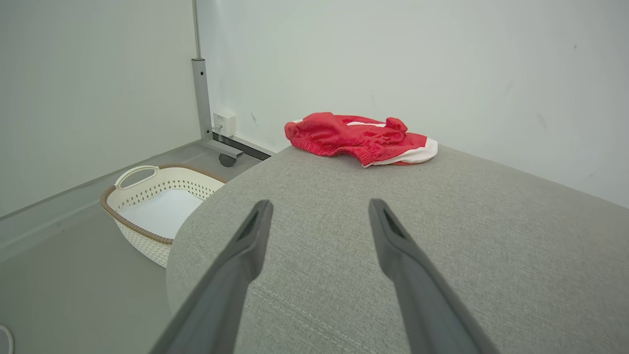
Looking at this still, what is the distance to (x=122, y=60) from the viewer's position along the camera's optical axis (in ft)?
2.26

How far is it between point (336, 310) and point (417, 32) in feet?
2.19

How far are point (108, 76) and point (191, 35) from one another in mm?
335

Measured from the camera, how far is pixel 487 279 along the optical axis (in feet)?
0.69

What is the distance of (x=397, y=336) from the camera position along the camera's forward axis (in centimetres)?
17.1

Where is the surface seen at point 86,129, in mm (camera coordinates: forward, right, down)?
(660, -642, -115)

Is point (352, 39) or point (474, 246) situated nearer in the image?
point (474, 246)

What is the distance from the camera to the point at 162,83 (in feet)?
2.73

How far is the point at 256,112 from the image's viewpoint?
96.1 centimetres

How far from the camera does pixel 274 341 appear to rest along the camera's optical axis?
0.17 m

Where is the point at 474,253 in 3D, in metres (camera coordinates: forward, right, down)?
(0.230, 0.157, 0.081)

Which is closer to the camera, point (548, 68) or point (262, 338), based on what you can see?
point (262, 338)

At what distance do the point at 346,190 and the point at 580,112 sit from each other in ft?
2.05

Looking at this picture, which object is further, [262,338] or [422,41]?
[422,41]

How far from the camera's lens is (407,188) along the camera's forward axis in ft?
1.00

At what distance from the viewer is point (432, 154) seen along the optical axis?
391mm

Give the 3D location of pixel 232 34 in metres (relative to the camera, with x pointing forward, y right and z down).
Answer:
(0.867, -0.293, -0.493)

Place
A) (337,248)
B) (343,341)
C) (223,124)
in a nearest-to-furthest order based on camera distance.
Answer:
(343,341) → (337,248) → (223,124)

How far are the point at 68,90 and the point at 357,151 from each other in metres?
0.76

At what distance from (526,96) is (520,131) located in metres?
0.08

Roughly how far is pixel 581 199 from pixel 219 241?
496 millimetres

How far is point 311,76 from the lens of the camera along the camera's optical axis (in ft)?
2.58

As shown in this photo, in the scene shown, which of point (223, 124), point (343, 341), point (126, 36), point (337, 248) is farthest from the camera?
point (223, 124)
